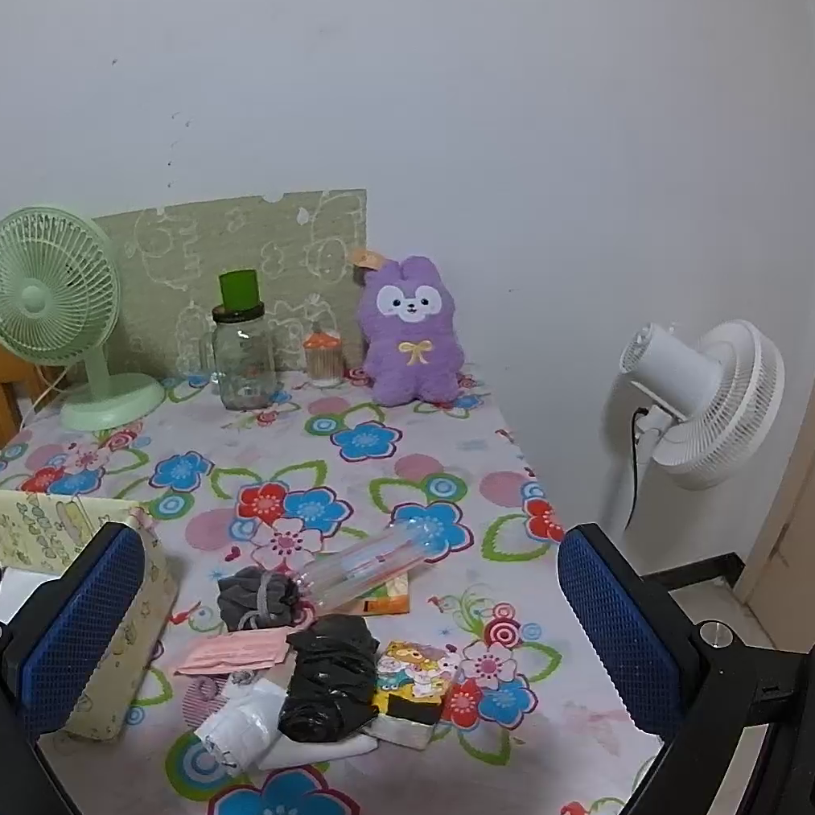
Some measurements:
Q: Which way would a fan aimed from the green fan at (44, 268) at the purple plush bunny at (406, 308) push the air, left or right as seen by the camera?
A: right
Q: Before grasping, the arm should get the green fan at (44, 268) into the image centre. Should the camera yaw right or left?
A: left
